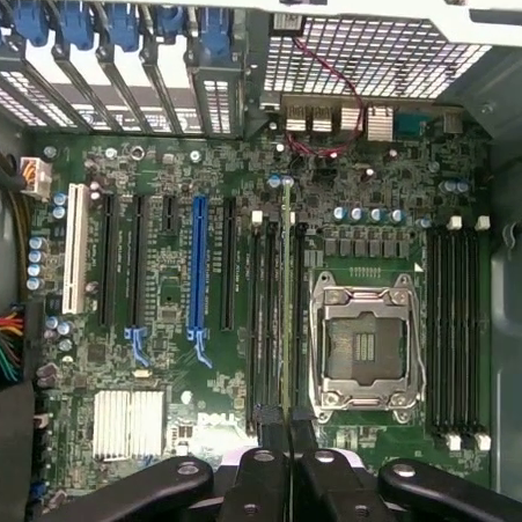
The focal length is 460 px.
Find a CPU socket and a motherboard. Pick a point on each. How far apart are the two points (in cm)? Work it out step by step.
CPU socket: at (367, 366), depth ≈ 31.2 cm
Motherboard: at (218, 279), depth ≈ 31.4 cm
Difference across the image ≈ 11.8 cm
Depth difference = 31.4 - 31.2 = 0.2 cm
Total distance = √(difference across the image² + depth difference²) = √(11.8² + 0.2²) = 11.8 cm
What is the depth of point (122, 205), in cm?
31.4
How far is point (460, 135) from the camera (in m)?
0.33
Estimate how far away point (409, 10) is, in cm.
17.6
